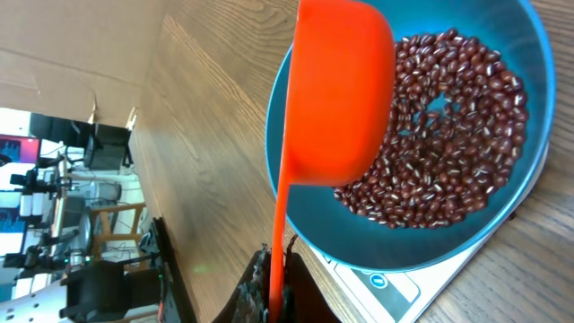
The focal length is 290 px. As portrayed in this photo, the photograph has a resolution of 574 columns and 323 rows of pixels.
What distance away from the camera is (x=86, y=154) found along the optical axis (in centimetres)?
289.6

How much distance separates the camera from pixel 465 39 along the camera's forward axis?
170mm

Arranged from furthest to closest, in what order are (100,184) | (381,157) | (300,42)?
(100,184) > (381,157) > (300,42)

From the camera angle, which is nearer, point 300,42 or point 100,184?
point 300,42

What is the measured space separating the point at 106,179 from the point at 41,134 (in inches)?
29.14

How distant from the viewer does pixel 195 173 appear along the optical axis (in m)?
0.543

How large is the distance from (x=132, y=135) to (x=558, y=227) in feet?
3.252

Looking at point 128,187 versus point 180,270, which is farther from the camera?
point 128,187

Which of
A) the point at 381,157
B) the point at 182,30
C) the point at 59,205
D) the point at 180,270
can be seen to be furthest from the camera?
the point at 59,205

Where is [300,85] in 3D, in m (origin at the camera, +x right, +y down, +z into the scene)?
(0.004, -0.019, 0.072)

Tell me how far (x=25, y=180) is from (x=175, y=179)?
2.303 meters

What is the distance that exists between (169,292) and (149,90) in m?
0.556

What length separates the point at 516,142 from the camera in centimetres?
14.6

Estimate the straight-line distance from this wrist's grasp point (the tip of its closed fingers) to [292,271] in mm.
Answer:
19

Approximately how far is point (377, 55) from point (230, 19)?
492 millimetres

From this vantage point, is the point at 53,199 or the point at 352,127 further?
the point at 53,199

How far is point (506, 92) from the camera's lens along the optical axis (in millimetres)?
152

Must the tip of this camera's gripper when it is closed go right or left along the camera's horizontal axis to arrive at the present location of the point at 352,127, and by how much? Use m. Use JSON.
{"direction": "right", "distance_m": 0.017}

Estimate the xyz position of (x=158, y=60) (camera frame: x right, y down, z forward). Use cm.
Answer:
(-34.3, -27.0, 78.6)

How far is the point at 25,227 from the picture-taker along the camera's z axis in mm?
2216

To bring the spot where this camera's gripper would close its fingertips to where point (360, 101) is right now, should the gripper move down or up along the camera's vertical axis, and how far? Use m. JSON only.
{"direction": "up", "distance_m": 0.049}

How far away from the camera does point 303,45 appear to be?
0.073 m

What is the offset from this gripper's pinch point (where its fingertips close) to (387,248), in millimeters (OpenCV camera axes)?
(61, 17, 77)

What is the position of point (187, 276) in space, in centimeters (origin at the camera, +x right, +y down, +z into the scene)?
(-17.7, 21.4, 53.1)

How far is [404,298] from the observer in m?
0.214

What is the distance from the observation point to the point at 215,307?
44.9cm

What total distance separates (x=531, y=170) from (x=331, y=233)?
0.114 m
